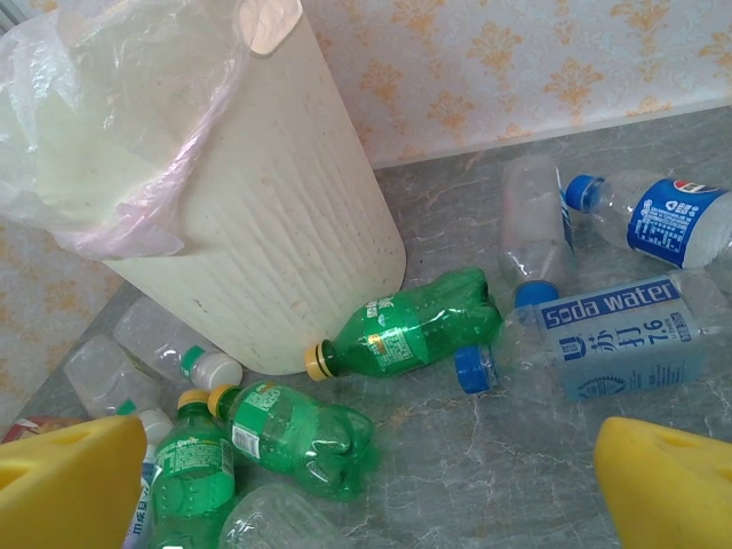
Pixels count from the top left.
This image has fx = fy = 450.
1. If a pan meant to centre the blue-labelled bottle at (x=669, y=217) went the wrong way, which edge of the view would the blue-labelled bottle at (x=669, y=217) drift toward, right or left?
right
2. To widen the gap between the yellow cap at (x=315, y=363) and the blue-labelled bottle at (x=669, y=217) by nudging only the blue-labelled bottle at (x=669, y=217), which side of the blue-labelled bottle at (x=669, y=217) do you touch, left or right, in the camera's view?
left
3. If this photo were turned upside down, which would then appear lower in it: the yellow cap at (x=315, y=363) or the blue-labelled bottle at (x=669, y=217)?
the blue-labelled bottle
